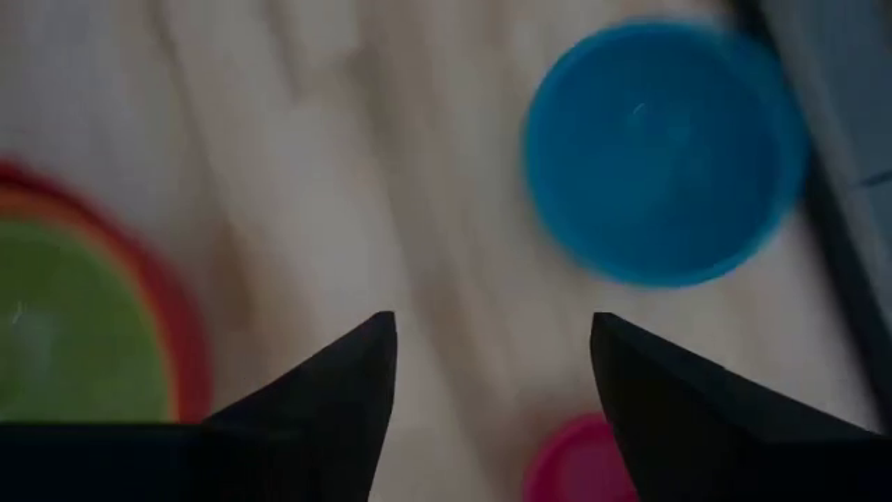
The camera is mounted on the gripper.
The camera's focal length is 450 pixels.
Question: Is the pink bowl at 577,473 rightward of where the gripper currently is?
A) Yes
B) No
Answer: A) Yes

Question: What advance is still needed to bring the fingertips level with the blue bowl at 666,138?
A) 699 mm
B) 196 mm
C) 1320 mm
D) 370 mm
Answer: B) 196 mm

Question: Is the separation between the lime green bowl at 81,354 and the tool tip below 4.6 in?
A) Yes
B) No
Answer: B) No

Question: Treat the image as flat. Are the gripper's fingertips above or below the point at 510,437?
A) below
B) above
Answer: B) above

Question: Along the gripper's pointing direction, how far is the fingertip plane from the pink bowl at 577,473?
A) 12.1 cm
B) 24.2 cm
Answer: A) 12.1 cm

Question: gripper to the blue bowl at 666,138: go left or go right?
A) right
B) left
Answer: A) right

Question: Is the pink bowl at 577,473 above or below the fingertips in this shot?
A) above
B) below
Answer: B) below

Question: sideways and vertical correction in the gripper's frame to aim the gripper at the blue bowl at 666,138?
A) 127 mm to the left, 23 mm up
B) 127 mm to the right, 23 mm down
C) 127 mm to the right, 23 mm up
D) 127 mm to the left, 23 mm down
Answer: C) 127 mm to the right, 23 mm up

